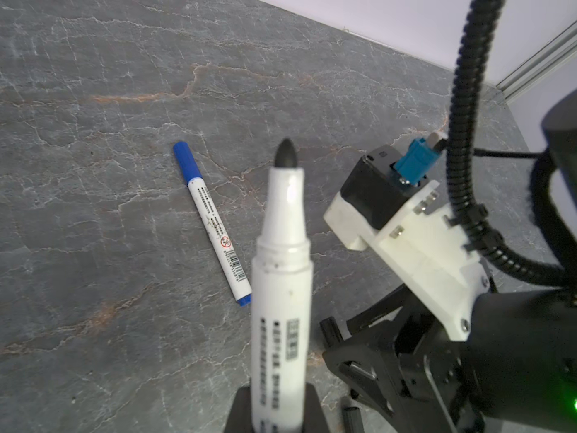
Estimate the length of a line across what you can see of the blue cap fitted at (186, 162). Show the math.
Physical span: about 3.2 cm
Edges: (178, 142), (193, 178)
Span in the image = sqrt((193 - 178)^2 + (178 - 142)^2) = 39 px
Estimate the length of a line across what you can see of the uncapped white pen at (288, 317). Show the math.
Physical span: about 1.4 cm
Edges: (251, 317), (310, 318)
Span in the image = sqrt((310 - 251)^2 + (318 - 317)^2) = 59 px
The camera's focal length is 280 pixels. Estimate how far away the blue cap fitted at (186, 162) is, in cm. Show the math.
Distance = focal length * physical span / span in the image = 280 * 3.2 / 39 = 23.0 cm
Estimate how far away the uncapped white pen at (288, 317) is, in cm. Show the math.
Distance = focal length * physical span / span in the image = 280 * 1.4 / 59 = 6.6 cm
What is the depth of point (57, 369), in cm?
16.6
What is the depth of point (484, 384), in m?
0.12
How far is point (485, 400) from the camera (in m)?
0.13
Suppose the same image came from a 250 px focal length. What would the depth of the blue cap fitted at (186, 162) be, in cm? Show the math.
Distance = focal length * physical span / span in the image = 250 * 3.2 / 39 = 20.5 cm
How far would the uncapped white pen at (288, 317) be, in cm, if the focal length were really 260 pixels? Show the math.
Distance = focal length * physical span / span in the image = 260 * 1.4 / 59 = 6.2 cm
